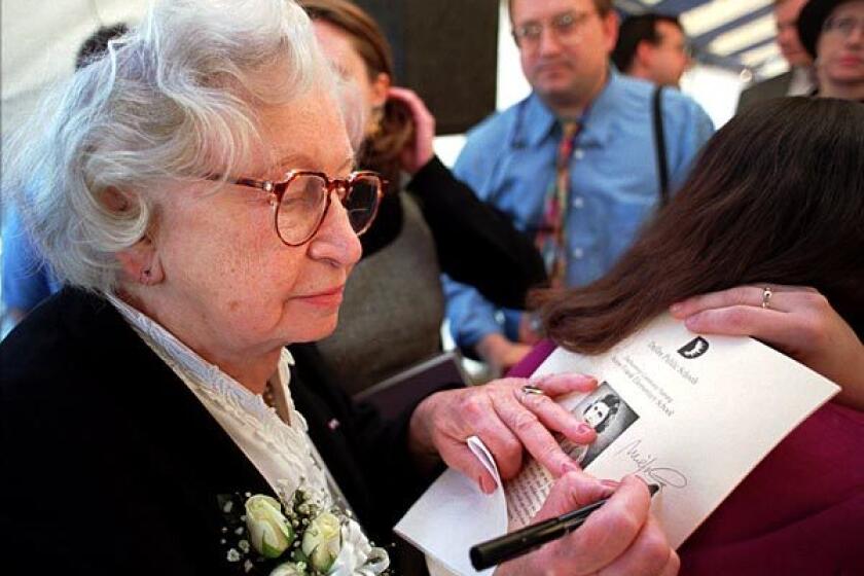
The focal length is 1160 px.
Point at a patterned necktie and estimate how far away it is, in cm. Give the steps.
Pixel: (558, 209)
Edge pixels: (551, 285), (568, 120)
Span in pixels = sqrt((568 - 551)^2 + (285 - 120)^2) = 166 px
True span: about 29.0 cm
Depth = focal length * true span / span in pixels = 1160 * 29.0 / 166 = 202.7 cm
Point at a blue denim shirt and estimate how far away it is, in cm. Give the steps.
Pixel: (595, 182)
Edge pixels: (444, 289), (681, 94)
Span in pixels = sqrt((681 - 444)^2 + (289 - 94)^2) = 307 px
True span: about 54.1 cm
Depth = focal length * true span / span in pixels = 1160 * 54.1 / 307 = 204.4 cm
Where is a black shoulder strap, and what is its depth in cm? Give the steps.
Pixel: (660, 144)
Edge pixels: (656, 86), (664, 205)
Span in pixels = sqrt((664 - 656)^2 + (205 - 86)^2) = 119 px
True span: about 20.5 cm
Depth = focal length * true span / span in pixels = 1160 * 20.5 / 119 = 199.8 cm
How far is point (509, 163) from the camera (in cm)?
209.3
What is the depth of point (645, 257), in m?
1.307
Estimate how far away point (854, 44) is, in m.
1.746
